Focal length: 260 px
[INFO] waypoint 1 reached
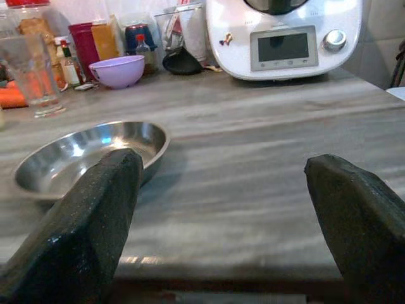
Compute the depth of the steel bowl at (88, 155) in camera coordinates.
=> roughly 0.306m
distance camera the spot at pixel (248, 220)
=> roughly 0.196m
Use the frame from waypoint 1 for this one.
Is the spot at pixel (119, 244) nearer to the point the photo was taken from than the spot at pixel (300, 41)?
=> yes
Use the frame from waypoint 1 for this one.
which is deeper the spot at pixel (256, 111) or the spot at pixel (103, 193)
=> the spot at pixel (256, 111)
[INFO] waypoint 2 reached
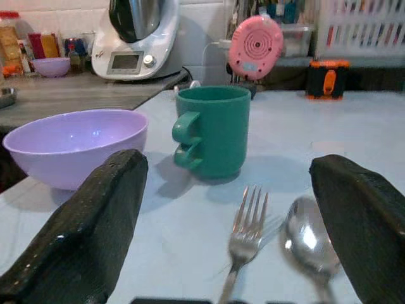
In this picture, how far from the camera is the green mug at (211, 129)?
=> roughly 0.250m
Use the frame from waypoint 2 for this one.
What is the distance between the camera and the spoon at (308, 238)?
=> roughly 0.191m
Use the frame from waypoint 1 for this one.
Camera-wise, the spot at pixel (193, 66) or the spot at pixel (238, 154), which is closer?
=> the spot at pixel (238, 154)
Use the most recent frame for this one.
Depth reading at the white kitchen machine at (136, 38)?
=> roughly 0.856m
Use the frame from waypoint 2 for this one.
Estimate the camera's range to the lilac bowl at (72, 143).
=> roughly 0.321m
